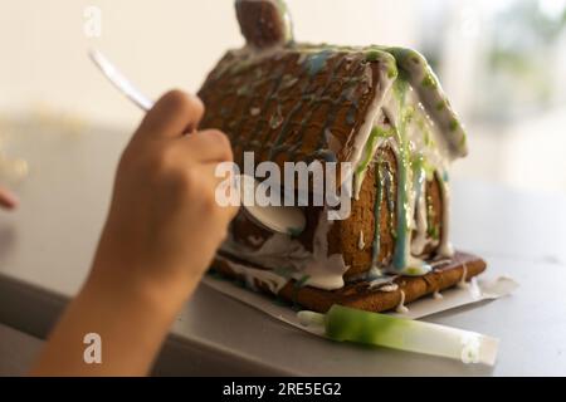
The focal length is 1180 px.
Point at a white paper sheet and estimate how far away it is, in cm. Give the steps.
Pixel: (413, 313)
Opposite edges: (209, 285), (516, 288)
Apparent size = sqrt((516 - 209)^2 + (288 - 285)^2) = 307 px
True size: about 17.6 cm
Depth = focal length * true size / apparent size = 1180 * 17.6 / 307 = 67.6 cm
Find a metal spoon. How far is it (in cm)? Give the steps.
Pixel: (257, 212)
Opposite edges: (91, 54), (299, 233)
Apparent size = sqrt((299 - 91)^2 + (233 - 54)^2) = 274 px
True size: about 15.2 cm
Depth = focal length * true size / apparent size = 1180 * 15.2 / 274 = 65.5 cm
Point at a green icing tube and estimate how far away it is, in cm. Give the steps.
Pixel: (404, 334)
Opposite edges: (298, 314), (494, 352)
Apparent size = sqrt((494 - 298)^2 + (352 - 314)^2) = 200 px
True size: about 10.2 cm
Depth = focal length * true size / apparent size = 1180 * 10.2 / 200 = 60.2 cm
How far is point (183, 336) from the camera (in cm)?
59.9
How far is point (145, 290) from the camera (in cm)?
52.2
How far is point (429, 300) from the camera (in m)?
0.66
